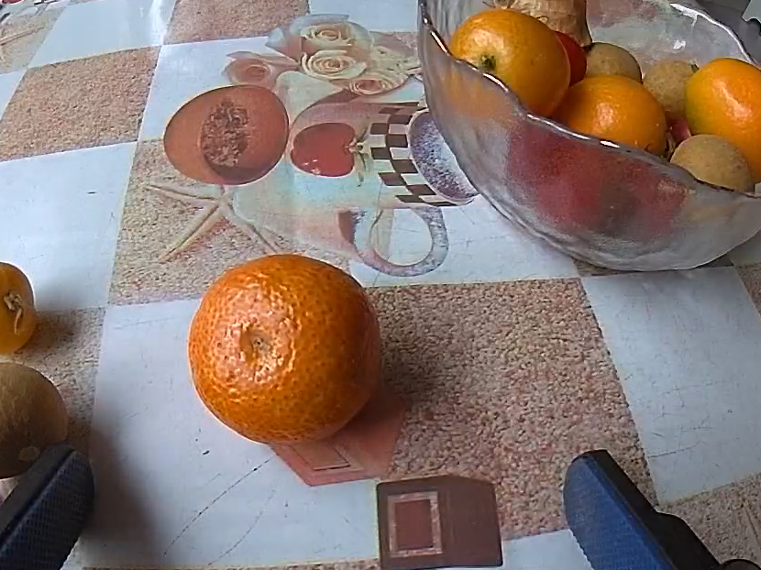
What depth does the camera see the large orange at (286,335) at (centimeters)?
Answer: approximately 9.9 cm
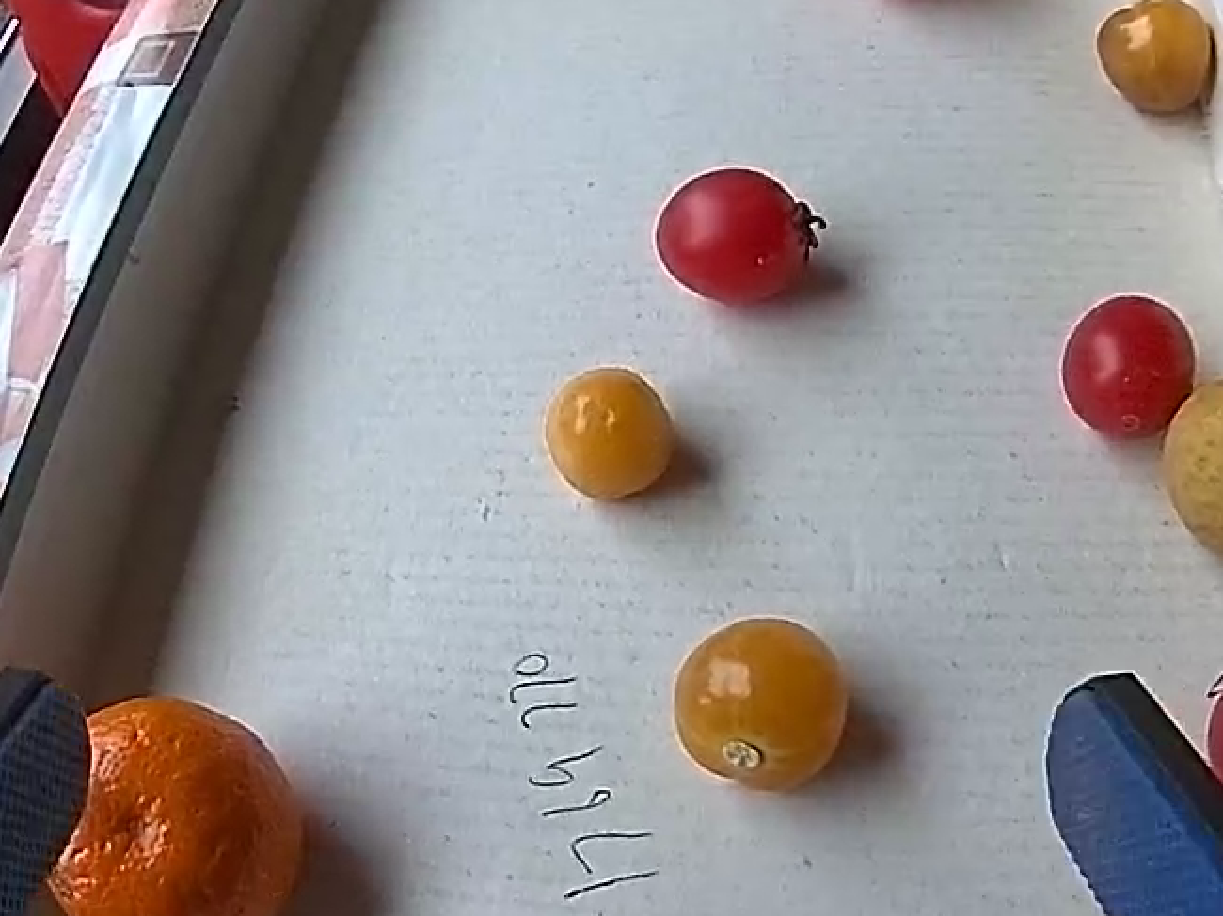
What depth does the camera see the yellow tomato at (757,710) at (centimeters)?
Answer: approximately 14.3 cm
